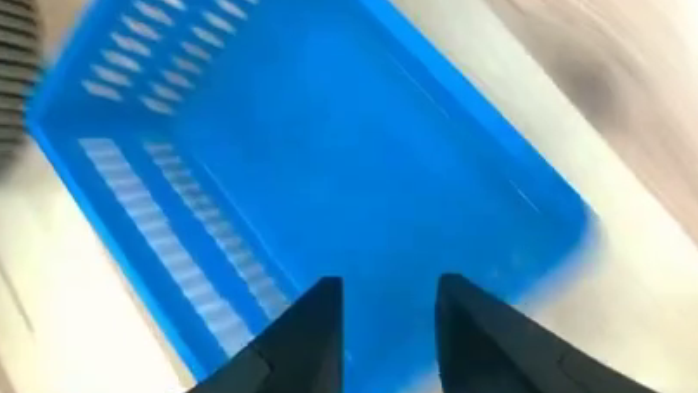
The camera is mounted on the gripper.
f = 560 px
The surface at x=395, y=274 — depth?
(A) 31.0 cm
(B) 51.2 cm
(C) 18.8 cm
(D) 11.4 cm
(C) 18.8 cm

From where the camera sits, does the surface at x=73, y=314 lie nearer than the surface at x=542, y=357?
(A) No
(B) Yes
(A) No

What's the camera's distance to the surface at x=681, y=19?
(A) 28.1 cm
(B) 15.3 cm
(B) 15.3 cm

How much distance separates the camera from the surface at x=37, y=244?
(A) 11.6 cm
(B) 27.6 cm
(C) 7.5 cm
(D) 17.9 cm
(B) 27.6 cm

